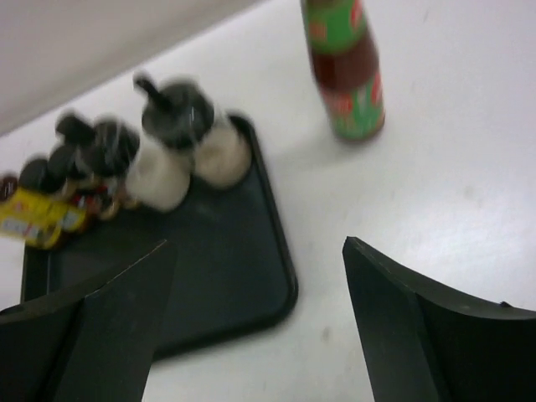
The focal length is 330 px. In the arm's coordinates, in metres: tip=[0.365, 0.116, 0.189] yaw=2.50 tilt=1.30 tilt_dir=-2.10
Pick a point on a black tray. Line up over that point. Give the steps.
Black tray: pixel (235, 286)
Going straight down, the gripper lands at: (336, 294)
Gap right in the image ≈ -0.098 m
Gap up in the image ≈ 0.013 m
Image right, in the arm's axes = (cos(yaw), sin(yaw)) = (cos(2.50), sin(2.50)) = (-0.801, 0.598)
Image up, in the arm's axes = (-sin(yaw), cos(yaw)) = (-0.598, -0.801)
Move = gap right × image right + gap up × image up = -0.098 × (-0.801, 0.598) + 0.013 × (-0.598, -0.801) = (0.071, -0.069) m
New position = tip + move = (0.365, 0.116) + (0.071, -0.069) = (0.436, 0.047) m
Distance to move = √(0.071² + (-0.069)²) = 0.099 m
Lined up already (within 0.02 m)? 0.099 ≥ 0.02, so no
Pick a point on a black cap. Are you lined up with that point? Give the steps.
Black cap: pixel (77, 133)
Going straight down, the gripper lands at: (336, 294)
Gap right in the image ≈ -0.178 m
Gap up in the image ≈ 0.124 m
Image right, in the arm's axes = (cos(yaw), sin(yaw)) = (cos(2.50), sin(2.50)) = (-0.801, 0.598)
Image up, in the arm's axes = (-sin(yaw), cos(yaw)) = (-0.598, -0.801)
Move = gap right × image right + gap up × image up = -0.178 × (-0.801, 0.598) + 0.124 × (-0.598, -0.801) = (0.068, -0.206) m
New position = tip + move = (0.365, 0.116) + (0.068, -0.206) = (0.433, -0.090) m
Distance to move = √(0.068² + (-0.206)²) = 0.217 m
Lined up (within 0.02 m)? 0.217 ≥ 0.02, so no
